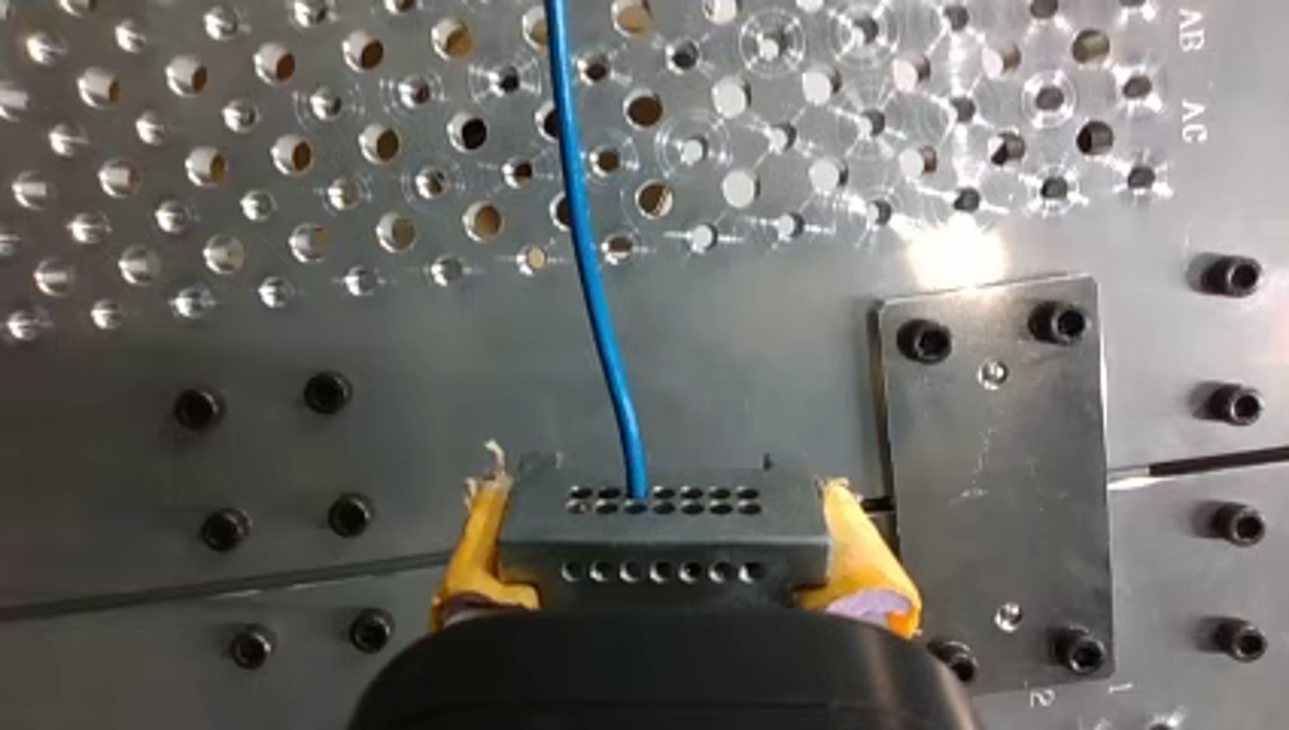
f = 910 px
Prompt: Determine the length of the bolted metal plate at (986,457). No need to be exact.
Response: Approximately 10 cm.

Prompt: Tell me if the bolted metal plate at (986,457) is wider than 10 cm. Answer yes or no.
Response: No.

Prompt: checking depth order, the bolted metal plate at (986,457) or the dark grey connector at (664,506) nearer the camera?
Response: The dark grey connector.

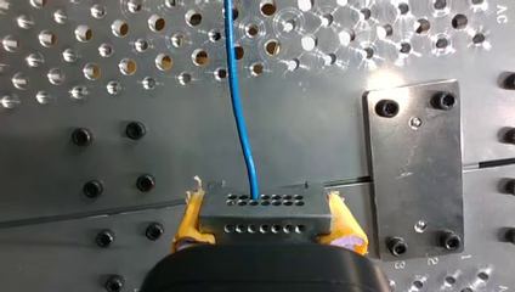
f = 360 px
Prompt: checking depth order, the bolted metal plate at (412,169) or the grey connector at (265,212) nearer the camera?
Response: The grey connector.

